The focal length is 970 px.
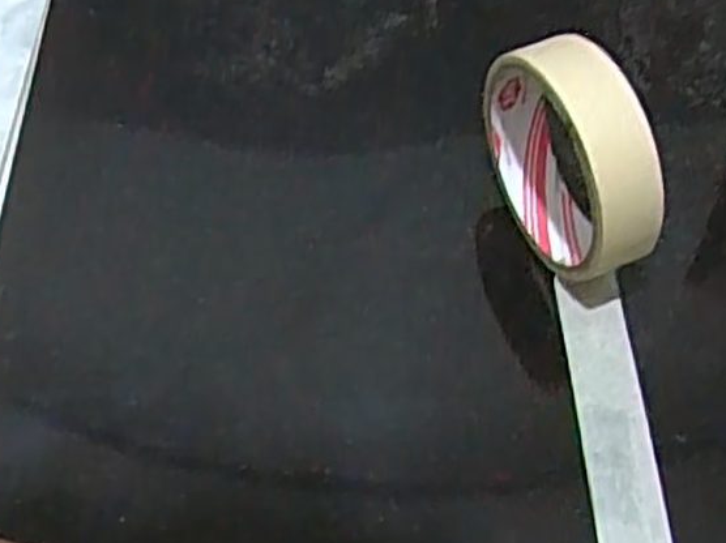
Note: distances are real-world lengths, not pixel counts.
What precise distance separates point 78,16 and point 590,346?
0.297 m

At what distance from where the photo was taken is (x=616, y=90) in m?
0.323

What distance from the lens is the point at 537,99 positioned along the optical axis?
377 mm

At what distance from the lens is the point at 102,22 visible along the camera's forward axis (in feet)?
1.579

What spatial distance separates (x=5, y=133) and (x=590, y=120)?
0.891 feet

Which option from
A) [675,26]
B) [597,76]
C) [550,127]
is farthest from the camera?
[675,26]

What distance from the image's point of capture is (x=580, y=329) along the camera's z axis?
0.373 meters

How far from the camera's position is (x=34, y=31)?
0.489 metres

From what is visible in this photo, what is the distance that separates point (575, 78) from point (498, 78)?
5.1cm

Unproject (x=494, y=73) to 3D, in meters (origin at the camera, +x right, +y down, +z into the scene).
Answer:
(0.050, -0.076, 0.373)

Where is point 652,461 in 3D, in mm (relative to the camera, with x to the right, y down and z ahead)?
(101, 67, 336)

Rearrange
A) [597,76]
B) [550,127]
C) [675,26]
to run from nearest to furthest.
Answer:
[597,76] → [550,127] → [675,26]

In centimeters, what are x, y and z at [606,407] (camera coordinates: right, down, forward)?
(8.8, 4.9, 34.7)

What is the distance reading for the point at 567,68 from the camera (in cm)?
33.4

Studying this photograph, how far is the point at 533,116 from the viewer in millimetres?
382

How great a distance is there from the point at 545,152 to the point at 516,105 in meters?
0.022

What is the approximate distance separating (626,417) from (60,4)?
339mm

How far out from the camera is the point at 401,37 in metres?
0.516

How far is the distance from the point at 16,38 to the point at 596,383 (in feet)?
1.079

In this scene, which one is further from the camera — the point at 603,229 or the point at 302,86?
the point at 302,86

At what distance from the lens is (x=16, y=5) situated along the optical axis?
0.501 meters

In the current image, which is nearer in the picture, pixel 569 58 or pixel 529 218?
pixel 569 58

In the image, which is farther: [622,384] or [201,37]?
[201,37]
